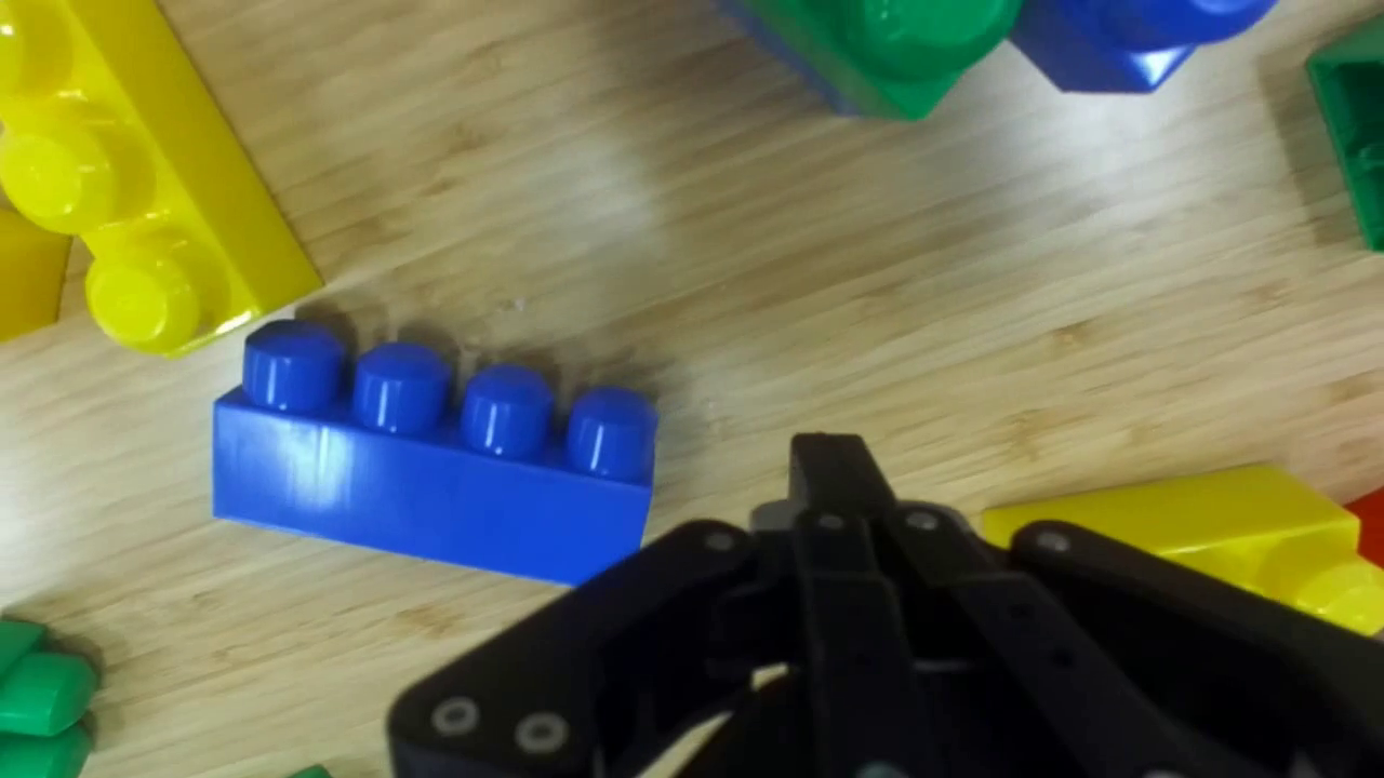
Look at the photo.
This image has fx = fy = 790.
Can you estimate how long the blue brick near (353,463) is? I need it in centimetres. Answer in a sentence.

Along its longest axis, the blue brick near (353,463) measures 12.5 centimetres.

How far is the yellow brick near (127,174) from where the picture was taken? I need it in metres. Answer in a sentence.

The distance between the lens and the yellow brick near (127,174) is 0.186 metres.

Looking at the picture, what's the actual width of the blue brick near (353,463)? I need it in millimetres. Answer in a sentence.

The physical width of the blue brick near (353,463) comes out to 57 millimetres.

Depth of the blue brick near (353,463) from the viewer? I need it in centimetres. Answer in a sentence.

Seen from the camera, the blue brick near (353,463) lies at a depth of 22.8 centimetres.

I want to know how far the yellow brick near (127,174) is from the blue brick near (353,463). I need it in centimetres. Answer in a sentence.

The yellow brick near (127,174) and the blue brick near (353,463) sit about 9.0 centimetres from each other.

